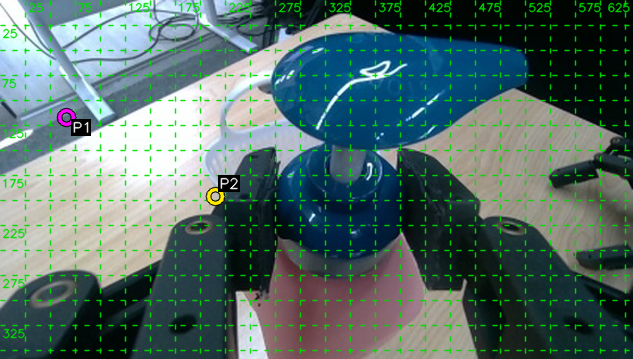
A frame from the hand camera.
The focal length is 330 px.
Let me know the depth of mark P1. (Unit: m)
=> approx. 1.35 m
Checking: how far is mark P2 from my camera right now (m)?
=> approx. 0.35 m
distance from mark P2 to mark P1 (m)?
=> approx. 1.40 m
